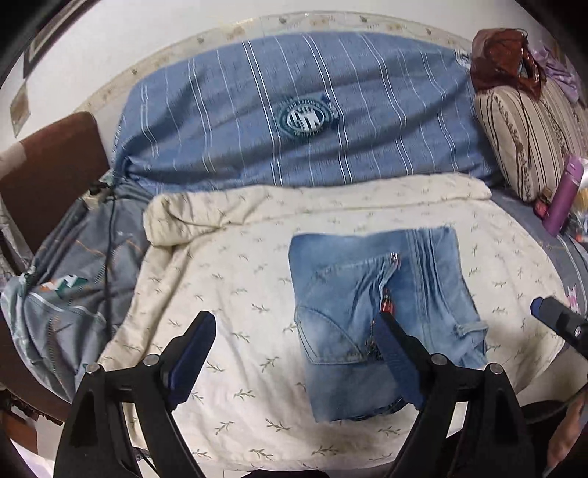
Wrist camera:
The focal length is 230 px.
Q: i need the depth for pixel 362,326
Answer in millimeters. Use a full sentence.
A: The range from the camera to pixel 362,326 is 202 mm.
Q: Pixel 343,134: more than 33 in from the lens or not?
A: Nope.
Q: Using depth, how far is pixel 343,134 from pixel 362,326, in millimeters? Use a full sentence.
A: Going straight from pixel 343,134 to pixel 362,326 covers 434 mm.
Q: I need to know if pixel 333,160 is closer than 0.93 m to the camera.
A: Yep.
